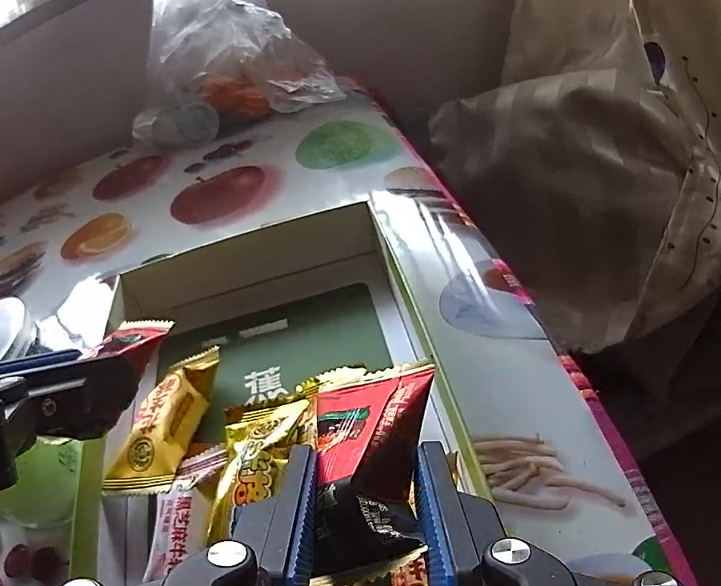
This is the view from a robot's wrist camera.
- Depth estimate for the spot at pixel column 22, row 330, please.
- 20.7 cm.
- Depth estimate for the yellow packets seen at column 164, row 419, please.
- 18.5 cm.
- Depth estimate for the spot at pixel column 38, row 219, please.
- 44.9 cm.
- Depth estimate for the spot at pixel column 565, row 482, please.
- 16.3 cm.
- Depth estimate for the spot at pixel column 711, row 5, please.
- 33.2 cm.
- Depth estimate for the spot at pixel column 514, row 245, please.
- 55.8 cm.
